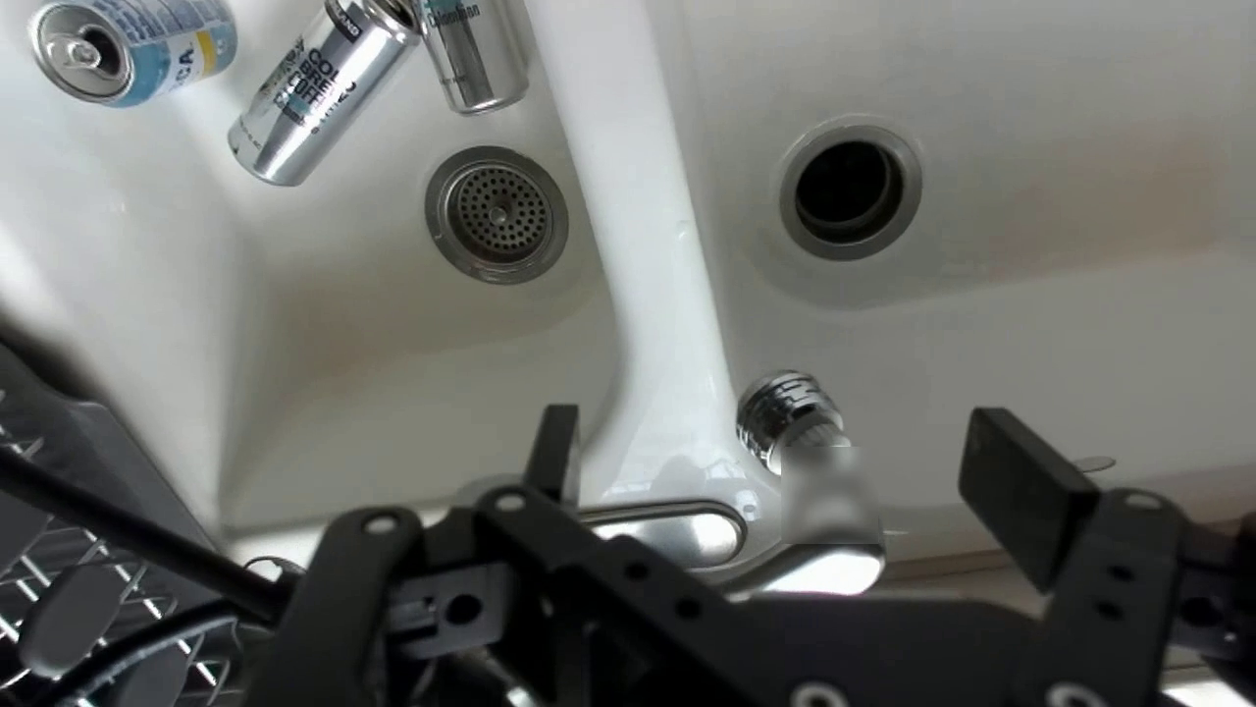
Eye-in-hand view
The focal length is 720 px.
> How wide does the drain @ (495, 197) measure in millimetres? Return JSON.
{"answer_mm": 114}
> Give me the depth of the drain @ (495, 197). (Unit: millimetres) Return JSON.
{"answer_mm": 577}
